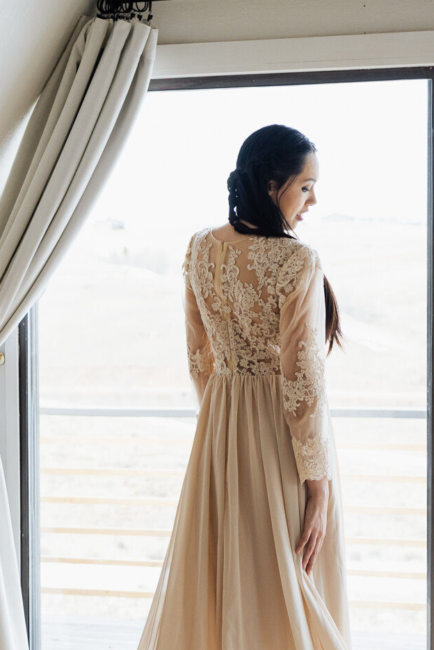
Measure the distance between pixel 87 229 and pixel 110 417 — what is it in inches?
34.7

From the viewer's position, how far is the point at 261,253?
2419mm

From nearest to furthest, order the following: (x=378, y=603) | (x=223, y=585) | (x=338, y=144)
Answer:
(x=223, y=585)
(x=338, y=144)
(x=378, y=603)

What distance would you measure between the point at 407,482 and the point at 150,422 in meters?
1.07

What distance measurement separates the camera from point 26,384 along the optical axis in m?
3.22

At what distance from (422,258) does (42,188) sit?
1.40m

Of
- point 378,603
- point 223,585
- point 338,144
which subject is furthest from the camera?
point 378,603

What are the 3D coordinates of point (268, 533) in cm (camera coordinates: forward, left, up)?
(241, -12, -48)

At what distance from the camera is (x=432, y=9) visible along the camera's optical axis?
2968 mm

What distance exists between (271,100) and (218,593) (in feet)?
5.02

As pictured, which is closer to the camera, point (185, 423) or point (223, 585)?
point (223, 585)

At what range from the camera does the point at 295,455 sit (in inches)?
94.6

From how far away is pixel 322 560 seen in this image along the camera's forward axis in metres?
2.46

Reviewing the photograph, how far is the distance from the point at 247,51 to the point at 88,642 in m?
2.37

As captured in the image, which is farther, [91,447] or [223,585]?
[91,447]

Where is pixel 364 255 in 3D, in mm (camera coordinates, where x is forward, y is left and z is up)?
(3789, -516, 241)

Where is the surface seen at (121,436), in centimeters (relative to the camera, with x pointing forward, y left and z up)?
(437, 39, -46)

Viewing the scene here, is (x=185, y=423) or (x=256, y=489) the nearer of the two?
(x=256, y=489)

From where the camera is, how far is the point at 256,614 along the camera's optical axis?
2358mm

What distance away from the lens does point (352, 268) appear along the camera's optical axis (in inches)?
152

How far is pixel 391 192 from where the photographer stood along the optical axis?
351 centimetres

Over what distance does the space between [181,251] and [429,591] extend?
1516 mm

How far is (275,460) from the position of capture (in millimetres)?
2419
